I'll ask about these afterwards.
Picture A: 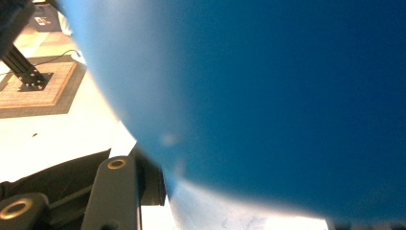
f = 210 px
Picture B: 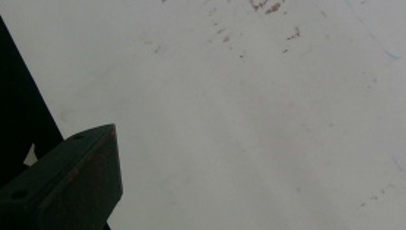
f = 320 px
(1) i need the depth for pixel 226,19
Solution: 0.31 m.
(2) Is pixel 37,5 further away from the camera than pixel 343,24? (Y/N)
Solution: Y.
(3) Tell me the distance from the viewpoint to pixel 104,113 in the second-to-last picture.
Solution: 1.27 m.
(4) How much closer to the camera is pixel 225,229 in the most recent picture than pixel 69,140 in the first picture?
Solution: 0.87 m.
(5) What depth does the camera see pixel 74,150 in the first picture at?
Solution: 1.11 m.
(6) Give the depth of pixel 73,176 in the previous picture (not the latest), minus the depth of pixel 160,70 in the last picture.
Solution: 0.07 m.
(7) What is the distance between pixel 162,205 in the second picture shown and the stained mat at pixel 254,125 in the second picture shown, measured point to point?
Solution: 0.11 m.
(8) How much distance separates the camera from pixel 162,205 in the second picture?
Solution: 0.30 m.
